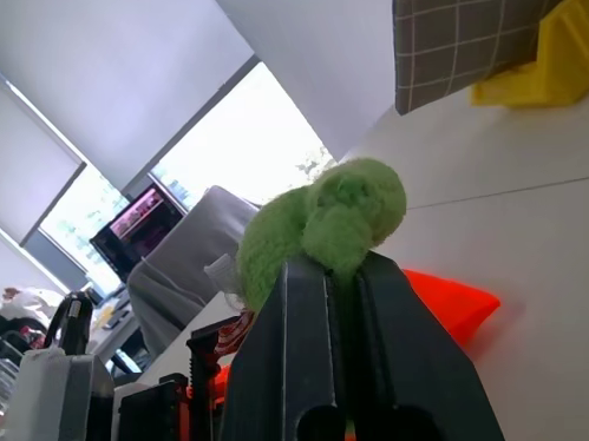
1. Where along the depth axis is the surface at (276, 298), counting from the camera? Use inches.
3.0 in
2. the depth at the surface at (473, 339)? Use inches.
9.8 in
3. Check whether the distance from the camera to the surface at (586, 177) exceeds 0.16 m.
Yes
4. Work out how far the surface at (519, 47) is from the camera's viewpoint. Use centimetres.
43.9 cm
